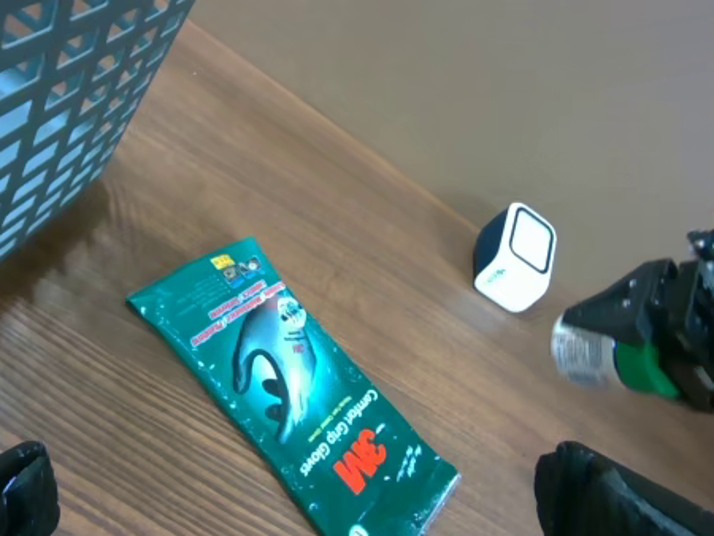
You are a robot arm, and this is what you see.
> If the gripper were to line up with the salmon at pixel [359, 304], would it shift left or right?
I can't tell, because I don't see any salmon.
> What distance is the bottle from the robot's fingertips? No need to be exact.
The bottle is 0.37 metres away.
